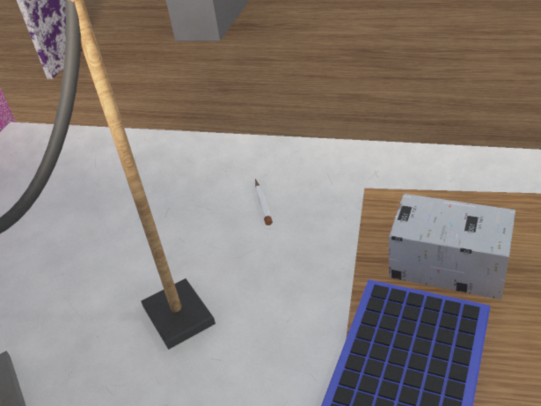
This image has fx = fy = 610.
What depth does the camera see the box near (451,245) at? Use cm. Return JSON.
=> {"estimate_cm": 63.2}
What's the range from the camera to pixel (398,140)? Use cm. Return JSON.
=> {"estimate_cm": 221.9}
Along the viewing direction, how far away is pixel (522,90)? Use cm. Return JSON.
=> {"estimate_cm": 237.6}
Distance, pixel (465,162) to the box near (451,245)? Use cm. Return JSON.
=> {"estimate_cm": 24.5}
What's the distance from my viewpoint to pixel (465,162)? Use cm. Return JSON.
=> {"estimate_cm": 84.1}
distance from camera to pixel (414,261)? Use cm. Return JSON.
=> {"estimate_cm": 66.4}
